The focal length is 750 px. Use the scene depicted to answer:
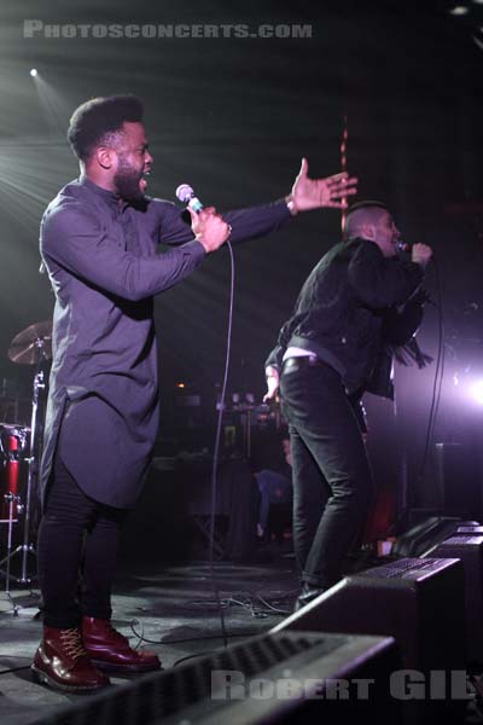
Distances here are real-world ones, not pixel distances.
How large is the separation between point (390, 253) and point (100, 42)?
16.2ft

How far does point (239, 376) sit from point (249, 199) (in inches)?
123

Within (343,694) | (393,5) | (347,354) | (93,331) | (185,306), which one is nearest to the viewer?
(343,694)

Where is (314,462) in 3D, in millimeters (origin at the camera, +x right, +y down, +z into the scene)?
(325, 443, 3332)

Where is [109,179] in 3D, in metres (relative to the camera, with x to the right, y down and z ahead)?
(-0.46, -0.64, 2.63)

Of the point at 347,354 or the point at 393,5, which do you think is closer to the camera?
the point at 347,354

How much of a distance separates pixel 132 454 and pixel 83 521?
263 mm

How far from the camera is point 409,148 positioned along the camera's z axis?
254 inches

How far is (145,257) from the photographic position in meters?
2.46

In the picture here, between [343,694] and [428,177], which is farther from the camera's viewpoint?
[428,177]

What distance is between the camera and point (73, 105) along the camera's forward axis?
28.9 feet

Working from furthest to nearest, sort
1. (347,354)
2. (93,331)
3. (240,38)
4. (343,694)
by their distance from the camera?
1. (240,38)
2. (347,354)
3. (93,331)
4. (343,694)

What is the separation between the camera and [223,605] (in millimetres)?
4102

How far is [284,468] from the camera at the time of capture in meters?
8.98

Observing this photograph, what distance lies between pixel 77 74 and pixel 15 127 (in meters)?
1.69

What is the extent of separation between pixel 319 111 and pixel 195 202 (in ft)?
21.1

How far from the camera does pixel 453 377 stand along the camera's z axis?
5.98m

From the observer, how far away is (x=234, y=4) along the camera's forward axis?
6.47 metres

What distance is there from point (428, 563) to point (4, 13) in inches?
266

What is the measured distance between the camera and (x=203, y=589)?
4.96 meters

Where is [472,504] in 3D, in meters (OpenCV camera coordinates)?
(1.68, 1.03, 5.46)

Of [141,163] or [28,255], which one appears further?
[28,255]

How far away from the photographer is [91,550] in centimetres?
261
